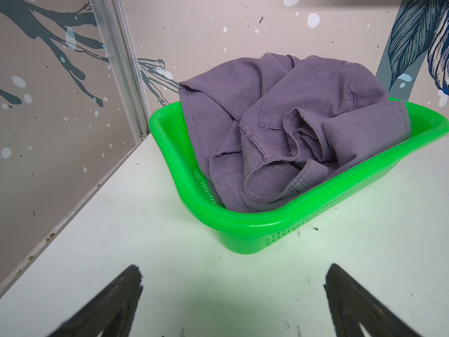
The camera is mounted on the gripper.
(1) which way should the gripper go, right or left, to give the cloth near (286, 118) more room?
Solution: left
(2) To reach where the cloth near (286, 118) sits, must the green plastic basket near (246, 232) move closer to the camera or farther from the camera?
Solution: farther
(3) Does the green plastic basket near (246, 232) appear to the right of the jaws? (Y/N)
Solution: Y
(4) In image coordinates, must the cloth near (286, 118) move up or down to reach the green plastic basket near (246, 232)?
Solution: down
